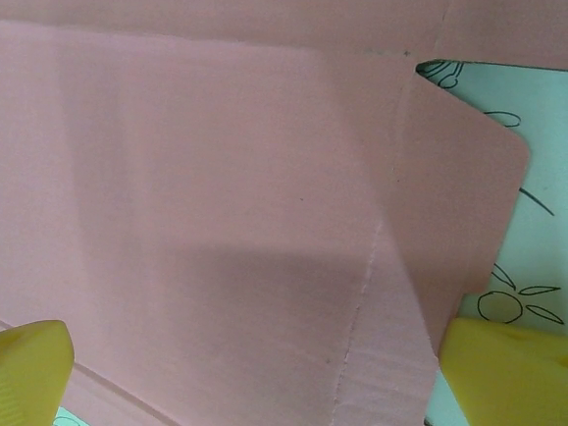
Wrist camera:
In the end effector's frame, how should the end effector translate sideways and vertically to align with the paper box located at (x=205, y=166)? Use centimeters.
Left by 1.6cm and up by 3.0cm
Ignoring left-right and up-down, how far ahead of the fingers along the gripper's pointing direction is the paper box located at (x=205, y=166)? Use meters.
About 0.036m
